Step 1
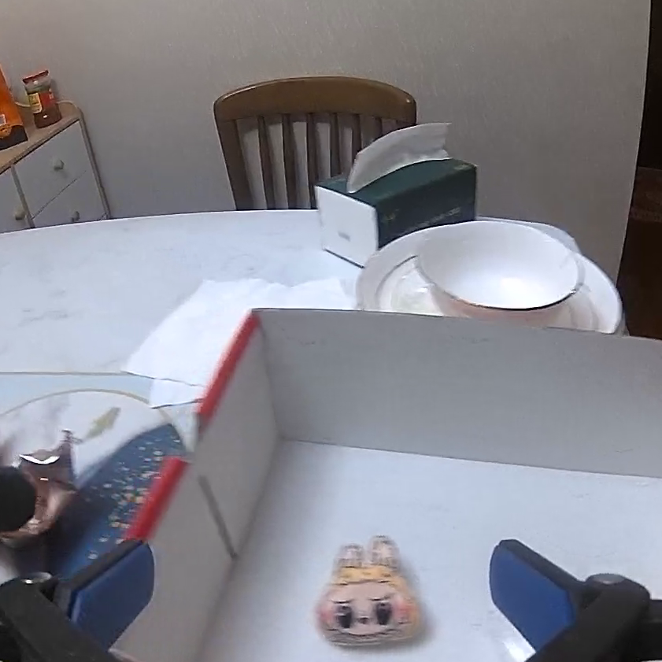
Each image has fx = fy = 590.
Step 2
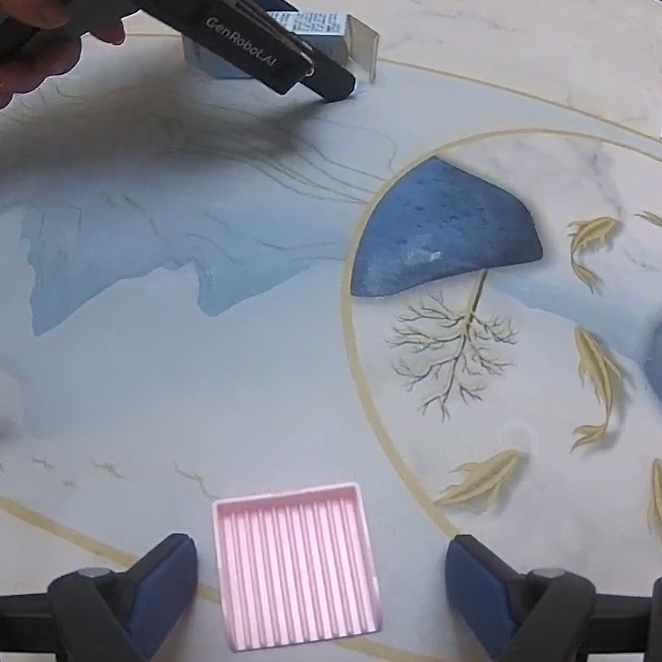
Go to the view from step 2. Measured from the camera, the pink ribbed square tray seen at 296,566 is 16.4 cm away.
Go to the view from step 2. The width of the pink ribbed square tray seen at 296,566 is 4.5 cm.
